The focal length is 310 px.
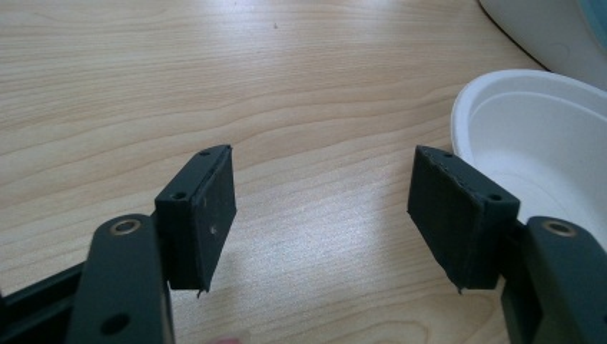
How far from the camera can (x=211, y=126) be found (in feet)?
0.540

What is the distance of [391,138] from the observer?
0.182 meters

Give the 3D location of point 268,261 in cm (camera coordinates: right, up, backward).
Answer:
(-1.4, -3.8, -13.1)

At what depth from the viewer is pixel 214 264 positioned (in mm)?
86

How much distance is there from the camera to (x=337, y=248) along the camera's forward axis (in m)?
0.139

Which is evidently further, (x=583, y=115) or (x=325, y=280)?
(x=583, y=115)

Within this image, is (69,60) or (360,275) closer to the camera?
(360,275)

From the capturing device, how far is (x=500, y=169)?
17.9cm

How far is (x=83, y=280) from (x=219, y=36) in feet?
0.614

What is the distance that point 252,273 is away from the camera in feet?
0.418

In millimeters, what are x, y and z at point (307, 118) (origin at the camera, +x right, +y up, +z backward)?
(3, 31, -179)

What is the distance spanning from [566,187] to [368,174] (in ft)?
0.378

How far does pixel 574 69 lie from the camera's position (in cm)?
23.5

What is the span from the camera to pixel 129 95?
0.548 ft

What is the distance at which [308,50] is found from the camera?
0.702ft

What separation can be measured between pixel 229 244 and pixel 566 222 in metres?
0.112

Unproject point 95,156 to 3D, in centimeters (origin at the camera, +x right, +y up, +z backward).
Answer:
(-9.7, 0.7, -14.4)

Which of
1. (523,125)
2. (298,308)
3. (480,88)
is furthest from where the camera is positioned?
(523,125)

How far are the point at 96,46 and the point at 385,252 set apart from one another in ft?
0.657

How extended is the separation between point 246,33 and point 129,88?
0.285 ft

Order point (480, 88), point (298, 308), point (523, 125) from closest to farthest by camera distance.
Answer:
point (298, 308)
point (480, 88)
point (523, 125)

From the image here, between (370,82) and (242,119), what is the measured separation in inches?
3.59

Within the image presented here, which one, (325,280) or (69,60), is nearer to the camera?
(325,280)
